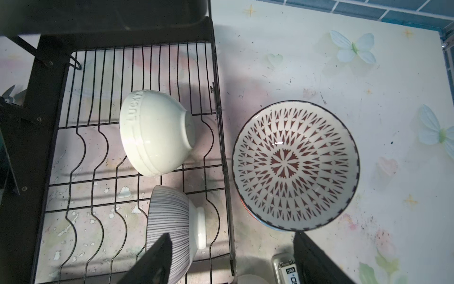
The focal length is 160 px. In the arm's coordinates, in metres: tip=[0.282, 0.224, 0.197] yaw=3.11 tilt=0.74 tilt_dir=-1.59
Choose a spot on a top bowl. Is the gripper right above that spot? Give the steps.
Top bowl: pixel (156, 123)
Going straight down, the gripper lands at: (229, 213)
Gap right in the image ≈ -0.084 m
Gap up in the image ≈ 0.099 m
Image right, in the arm's axes = (cos(yaw), sin(yaw)) = (cos(3.11), sin(3.11)) = (-1.000, 0.032)
Image up, in the arm's axes = (-sin(yaw), cos(yaw)) = (-0.032, -1.000)
Move = gap right × image right + gap up × image up = -0.084 × (-1.000, 0.032) + 0.099 × (-0.032, -1.000) = (0.081, -0.102) m
Target = tip + move = (0.282, 0.224) + (0.081, -0.102) = (0.363, 0.122) m
Distance to move = √(0.081² + (-0.102)²) = 0.130 m
Lined up (within 0.02 m)? 0.130 ≥ 0.02, so no
